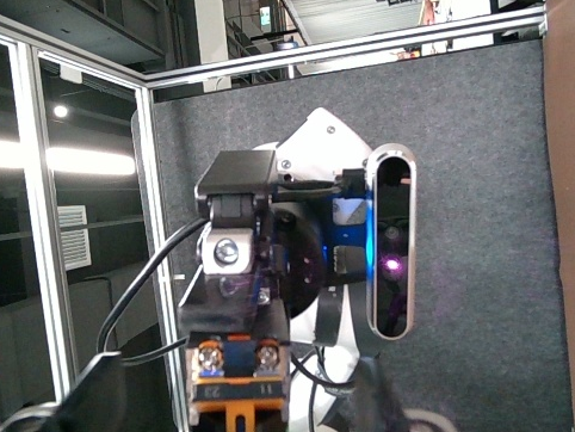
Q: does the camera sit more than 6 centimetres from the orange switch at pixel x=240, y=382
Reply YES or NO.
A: YES
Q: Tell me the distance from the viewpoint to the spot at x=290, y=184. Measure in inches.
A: Around 11.3 inches.
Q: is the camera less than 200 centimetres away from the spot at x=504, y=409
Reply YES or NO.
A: YES
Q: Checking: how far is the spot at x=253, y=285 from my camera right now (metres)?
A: 0.165 metres, roughly.
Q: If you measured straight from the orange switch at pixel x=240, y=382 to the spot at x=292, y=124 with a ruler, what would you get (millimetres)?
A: Roughly 1349 millimetres.
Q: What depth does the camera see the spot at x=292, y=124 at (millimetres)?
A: It's about 1450 millimetres away.
